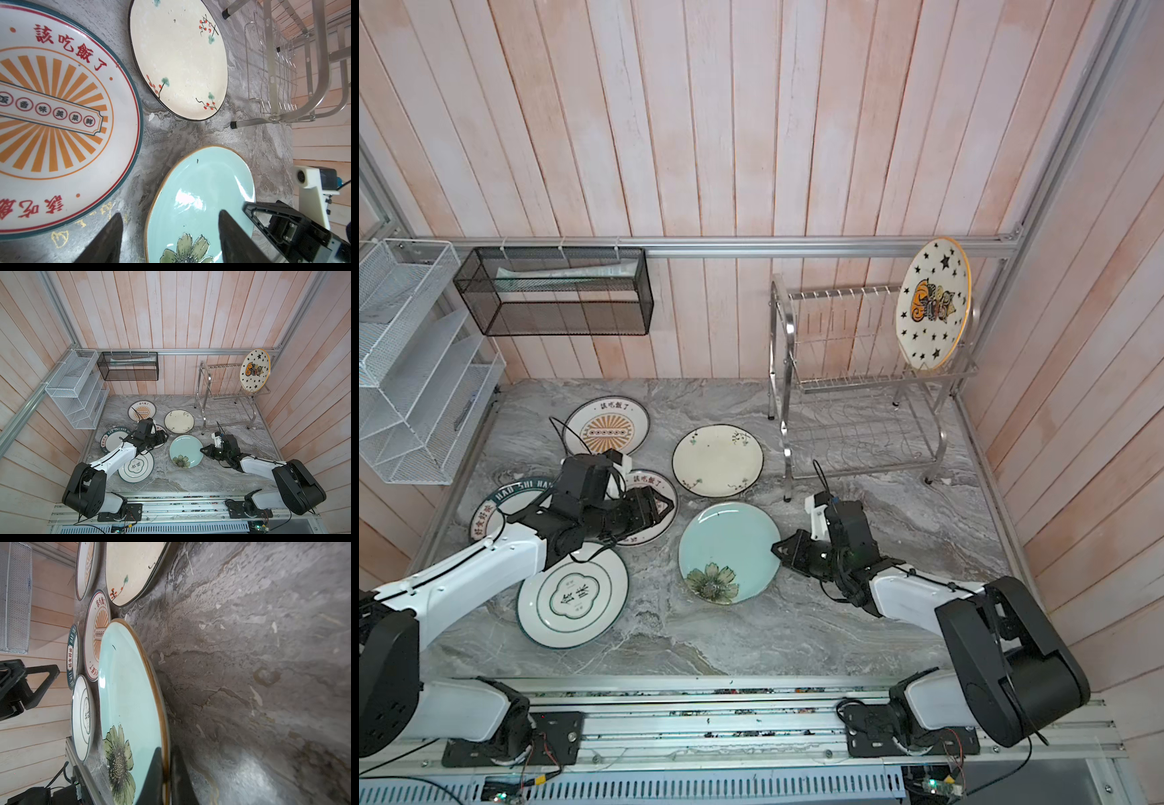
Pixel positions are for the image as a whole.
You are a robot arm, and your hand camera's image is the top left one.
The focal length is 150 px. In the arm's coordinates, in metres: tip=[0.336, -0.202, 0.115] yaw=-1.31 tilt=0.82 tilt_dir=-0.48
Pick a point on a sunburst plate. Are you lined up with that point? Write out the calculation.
Sunburst plate: pixel (43, 113)
Going straight down, the gripper lands at: (117, 188)
Gap right in the image ≈ -0.071 m
Gap up in the image ≈ 0.074 m
Image right, in the arm's axes = (cos(yaw), sin(yaw)) = (cos(-1.31), sin(-1.31)) = (0.258, -0.966)
Image up, in the arm's axes = (-sin(yaw), cos(yaw)) = (0.966, 0.258)
Move = gap right · image right + gap up · image up = -0.071 · (0.258, -0.966) + 0.074 · (0.966, 0.258) = (0.053, 0.088) m
Goal = tip + move = (0.336, -0.202) + (0.053, 0.088) = (0.389, -0.114) m
Distance to move = √(0.053² + 0.088²) = 0.103 m
Lined up (within 0.02 m)? 0.103 ≥ 0.02, so no
